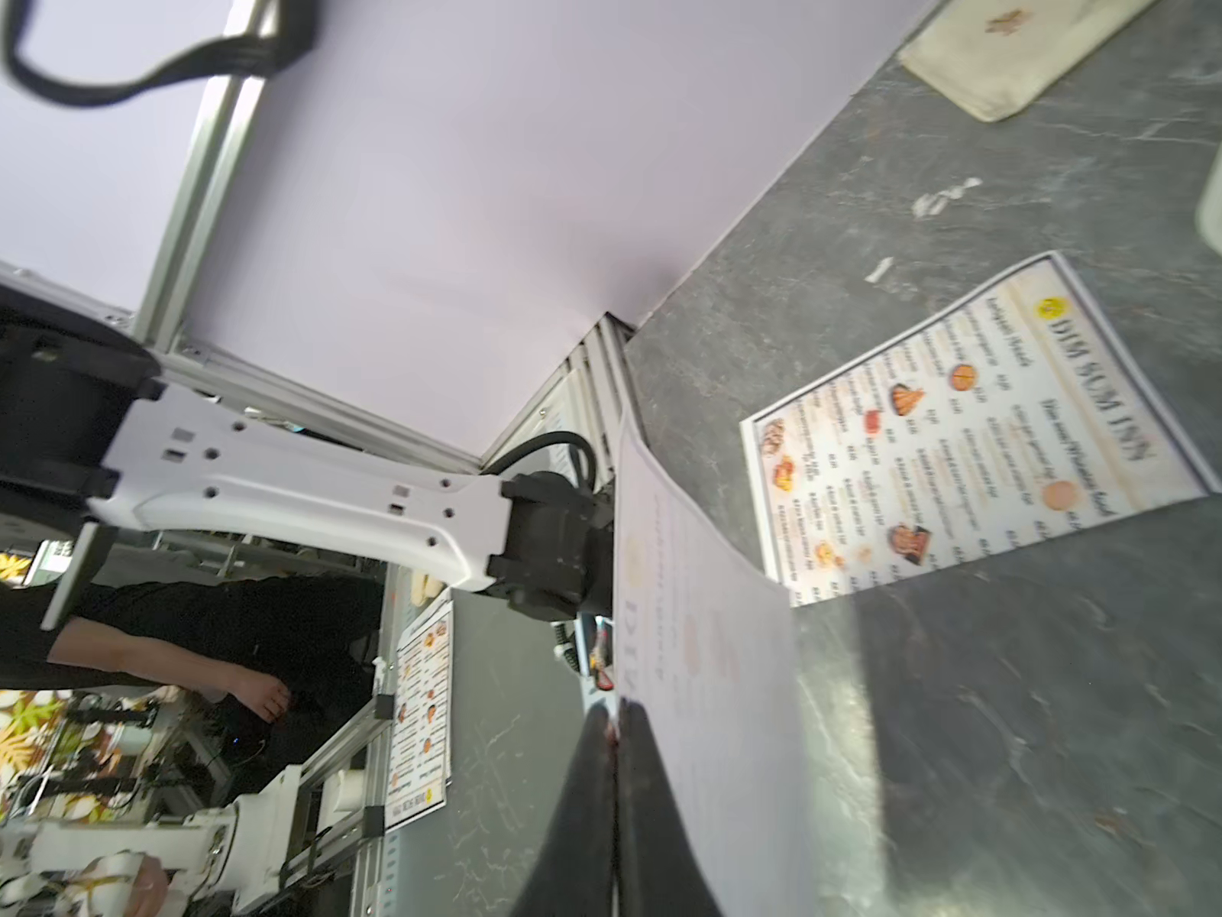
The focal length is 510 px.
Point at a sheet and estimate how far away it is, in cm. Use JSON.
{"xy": [995, 434], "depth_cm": 27.1}
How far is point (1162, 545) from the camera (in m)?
0.21
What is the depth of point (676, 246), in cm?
54.7
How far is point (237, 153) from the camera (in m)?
0.41
